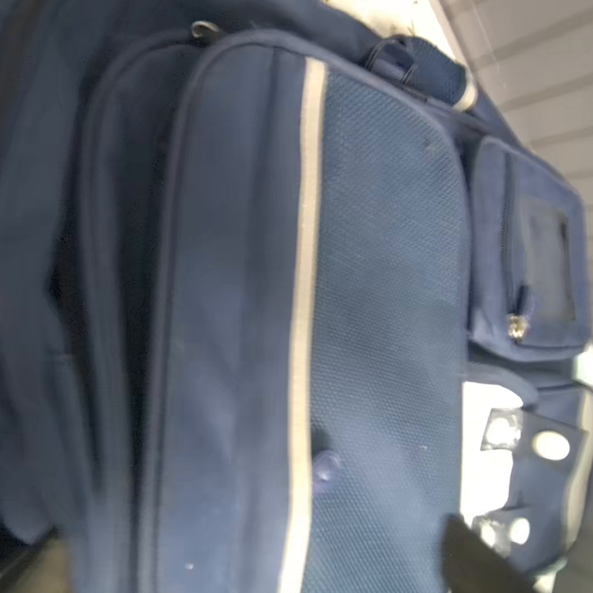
Question: How far is the bag at (149, 279) from where the fingertips are, in cm? Round it. Digits only.
Answer: 8

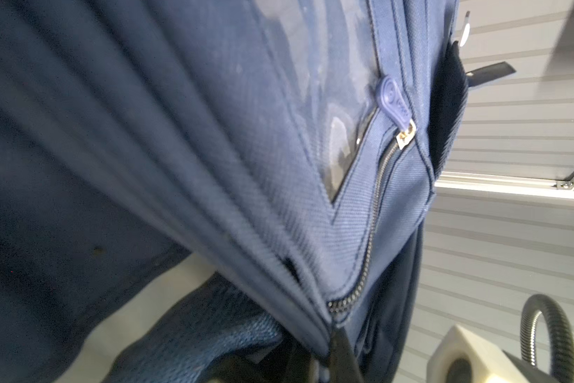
Question: How far is the zipper from where the fingertips are, in cm? Round it. Digits only.
Answer: 10

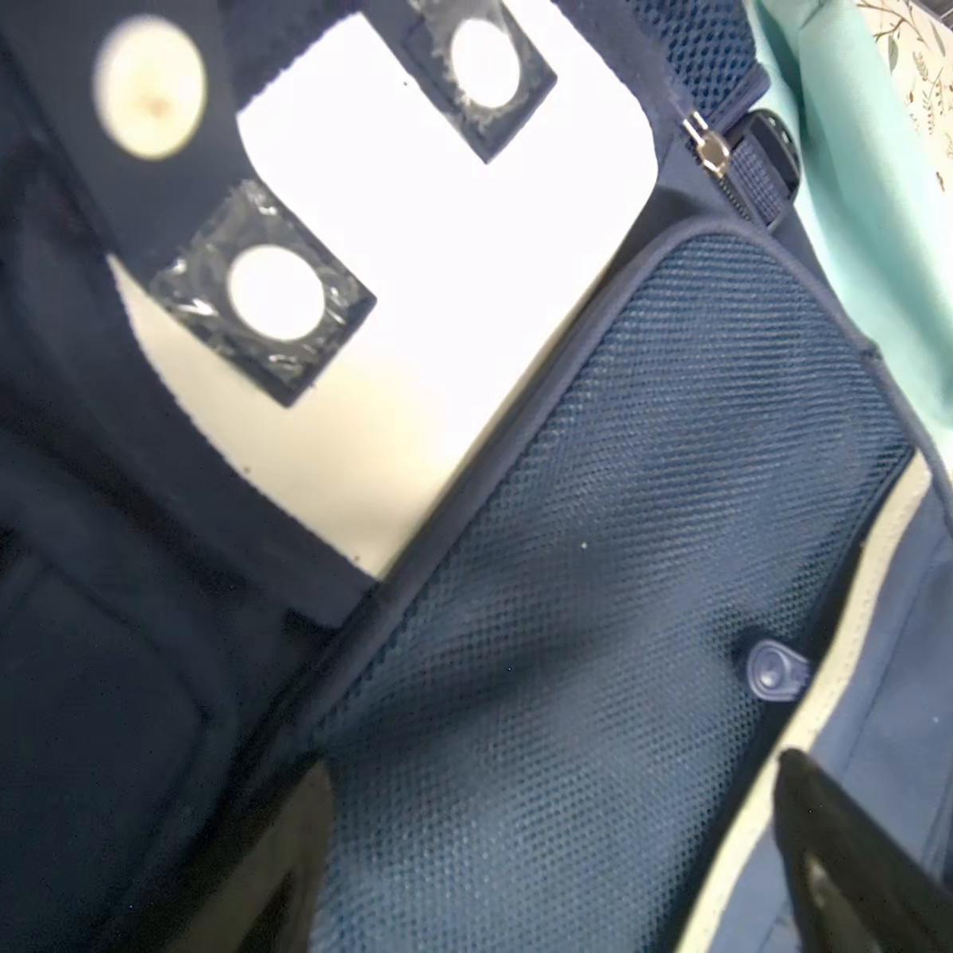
Question: How far is the bag at (83, 650) from where the fingertips are, in cm? Round it. Digits only.
Answer: 7

